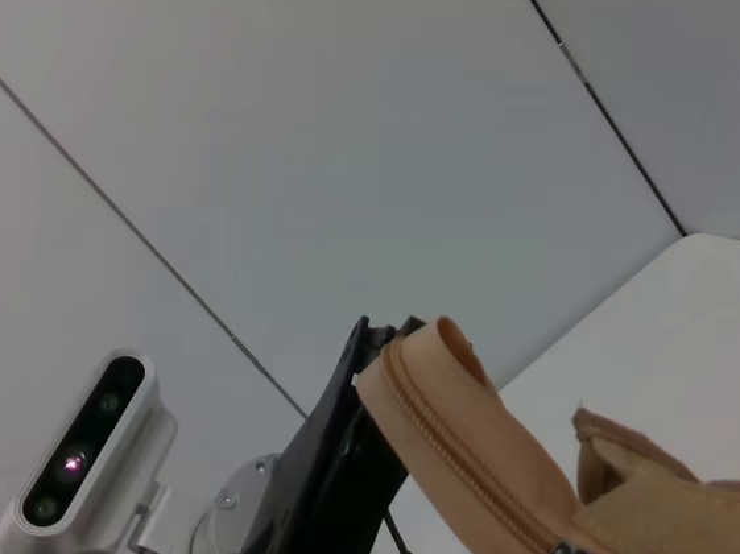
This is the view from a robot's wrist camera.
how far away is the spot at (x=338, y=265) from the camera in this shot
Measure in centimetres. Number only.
75.3
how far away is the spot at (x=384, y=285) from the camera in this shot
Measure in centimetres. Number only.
76.4
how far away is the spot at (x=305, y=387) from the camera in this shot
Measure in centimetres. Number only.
76.8
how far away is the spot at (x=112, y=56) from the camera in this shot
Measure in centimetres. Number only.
68.3
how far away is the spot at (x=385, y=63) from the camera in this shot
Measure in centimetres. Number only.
73.5
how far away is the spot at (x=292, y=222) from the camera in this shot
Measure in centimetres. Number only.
73.8
